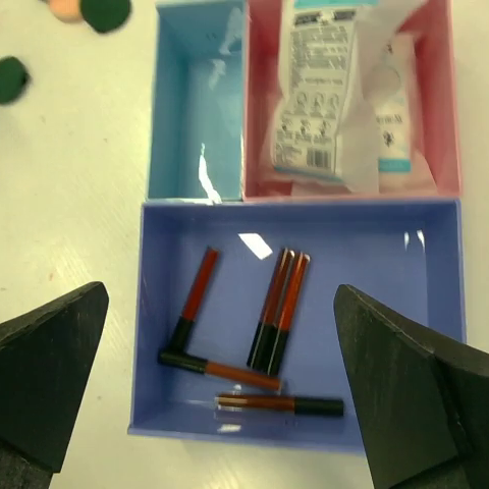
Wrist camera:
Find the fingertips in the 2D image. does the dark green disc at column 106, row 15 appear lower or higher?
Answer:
higher
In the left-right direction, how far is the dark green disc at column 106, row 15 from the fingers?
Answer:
left by 0.129 metres
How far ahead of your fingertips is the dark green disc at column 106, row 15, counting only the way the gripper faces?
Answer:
around 0.359 metres
